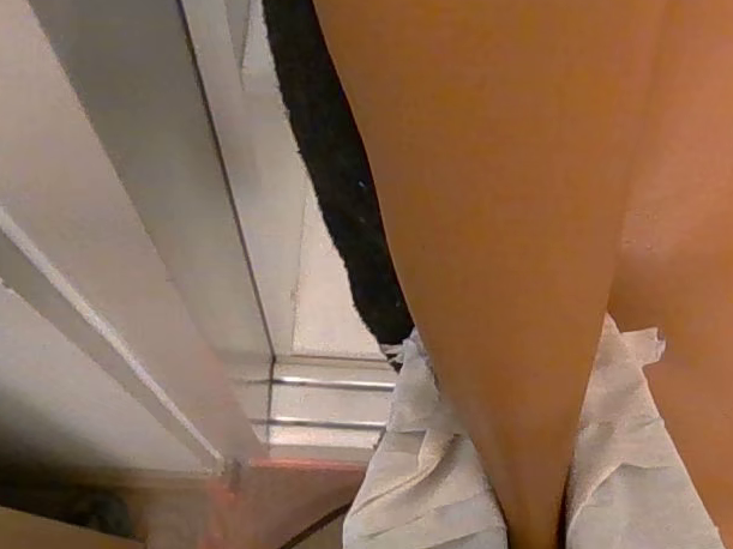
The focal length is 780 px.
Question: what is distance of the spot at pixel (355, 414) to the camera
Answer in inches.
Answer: 31.7 in

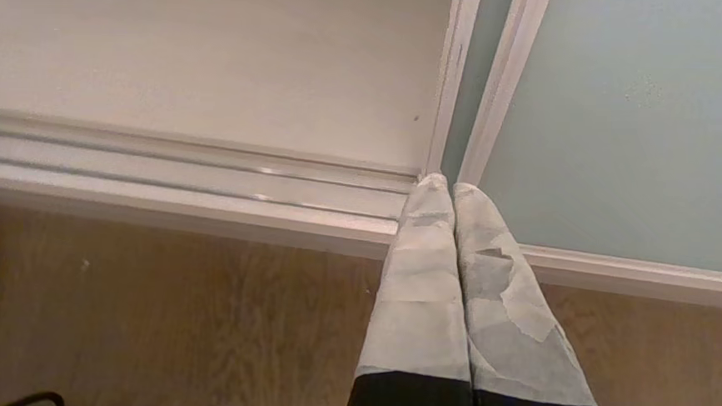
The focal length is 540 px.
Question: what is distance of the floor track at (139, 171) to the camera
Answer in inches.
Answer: 29.8 in

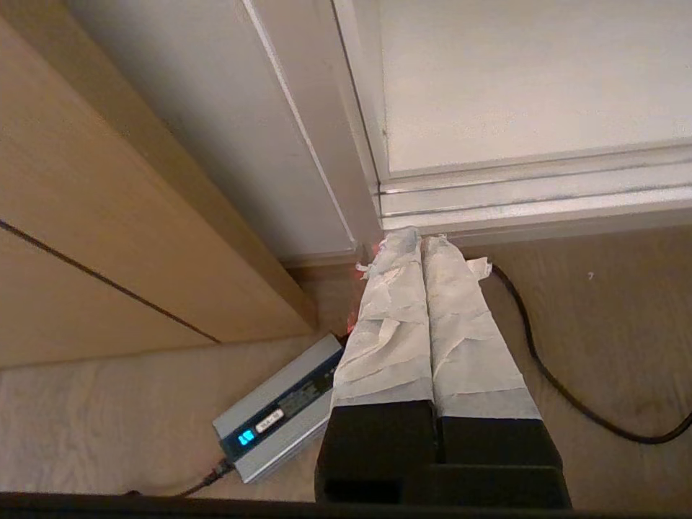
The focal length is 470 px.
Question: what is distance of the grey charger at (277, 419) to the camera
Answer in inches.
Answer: 25.2 in

